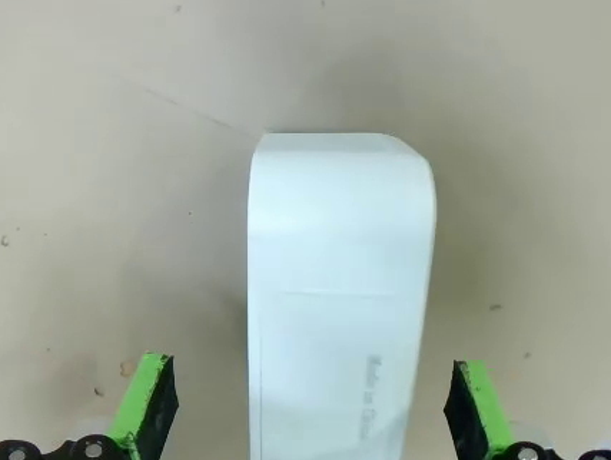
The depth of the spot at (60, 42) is 17 cm.
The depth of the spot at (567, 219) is 18 cm.
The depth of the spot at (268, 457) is 14 cm.
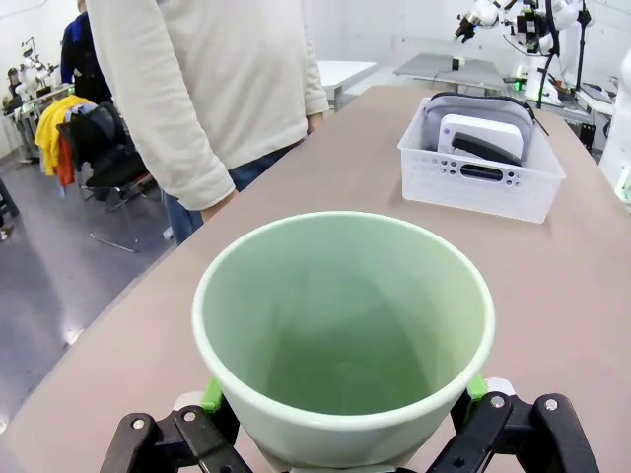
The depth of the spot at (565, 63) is 226 cm.
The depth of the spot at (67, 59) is 198 cm.
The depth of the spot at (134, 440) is 8 cm.
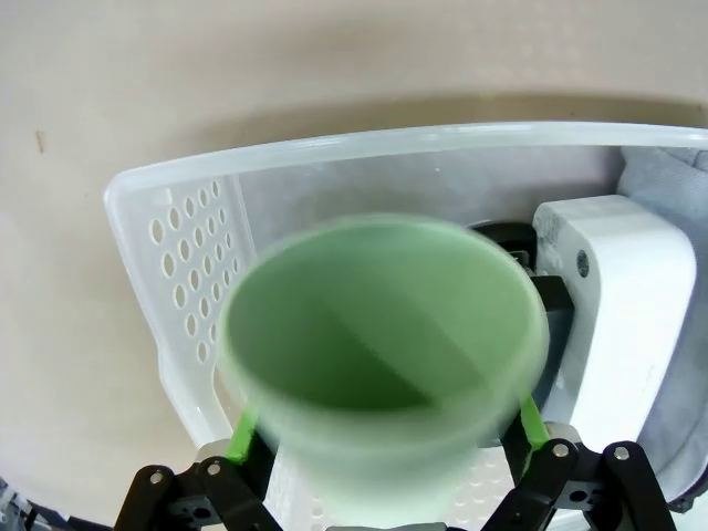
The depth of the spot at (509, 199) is 18 cm.
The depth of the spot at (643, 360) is 13 cm.
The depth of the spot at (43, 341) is 22 cm.
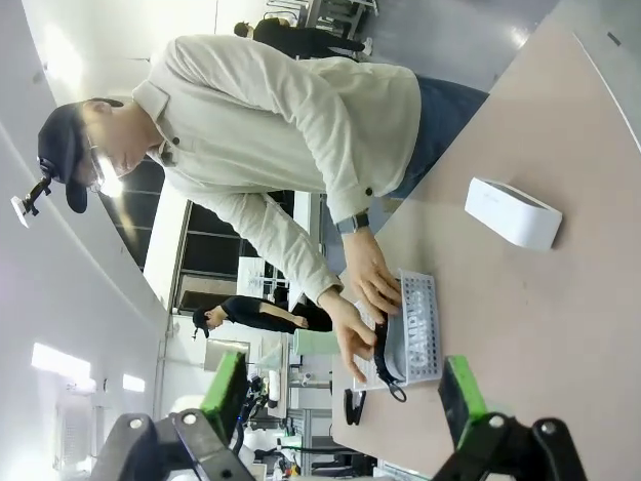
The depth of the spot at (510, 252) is 52 cm.
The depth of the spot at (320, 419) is 380 cm.
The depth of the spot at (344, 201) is 72 cm.
